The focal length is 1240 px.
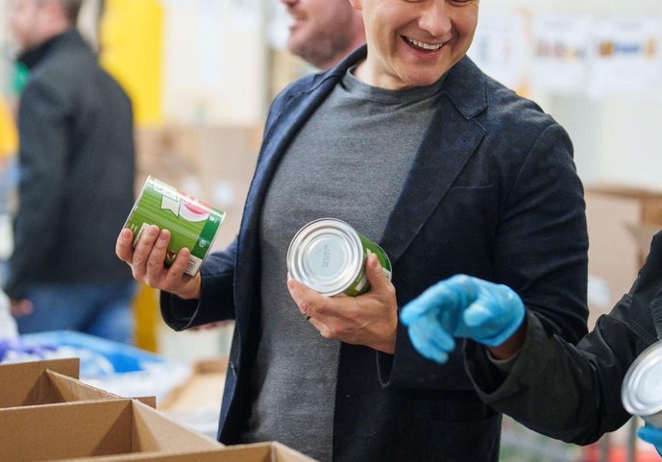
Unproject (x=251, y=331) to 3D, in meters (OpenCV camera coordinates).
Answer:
(-0.13, 0.16, 2.00)

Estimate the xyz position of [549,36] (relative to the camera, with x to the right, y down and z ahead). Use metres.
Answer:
(0.94, -0.84, 5.32)

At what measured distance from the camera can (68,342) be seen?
3.48m

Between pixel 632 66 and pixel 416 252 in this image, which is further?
pixel 632 66

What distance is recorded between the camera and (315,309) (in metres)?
1.66

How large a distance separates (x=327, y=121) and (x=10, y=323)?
1002 millimetres

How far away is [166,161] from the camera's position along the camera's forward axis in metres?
6.43

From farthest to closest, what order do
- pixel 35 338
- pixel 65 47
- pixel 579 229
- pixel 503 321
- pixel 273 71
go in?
pixel 273 71 → pixel 65 47 → pixel 35 338 → pixel 579 229 → pixel 503 321

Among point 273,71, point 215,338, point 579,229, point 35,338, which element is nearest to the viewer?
point 579,229

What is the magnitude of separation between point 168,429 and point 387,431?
18.0 inches

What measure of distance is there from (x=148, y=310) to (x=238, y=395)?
163 inches

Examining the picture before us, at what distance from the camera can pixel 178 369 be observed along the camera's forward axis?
3.25 metres

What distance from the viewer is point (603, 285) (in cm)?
431

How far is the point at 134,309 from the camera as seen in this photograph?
611cm

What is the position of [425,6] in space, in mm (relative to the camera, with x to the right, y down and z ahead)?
(140, -335, 1835)

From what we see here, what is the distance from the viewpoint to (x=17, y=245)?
4.45m

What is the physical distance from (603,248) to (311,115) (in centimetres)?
242

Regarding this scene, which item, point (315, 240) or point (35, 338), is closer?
point (315, 240)

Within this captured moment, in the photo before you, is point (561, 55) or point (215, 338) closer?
point (561, 55)

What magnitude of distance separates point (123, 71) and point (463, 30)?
6.03 m

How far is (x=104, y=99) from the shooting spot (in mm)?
4505

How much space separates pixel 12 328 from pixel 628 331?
1456 millimetres

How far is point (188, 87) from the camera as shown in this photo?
1123cm
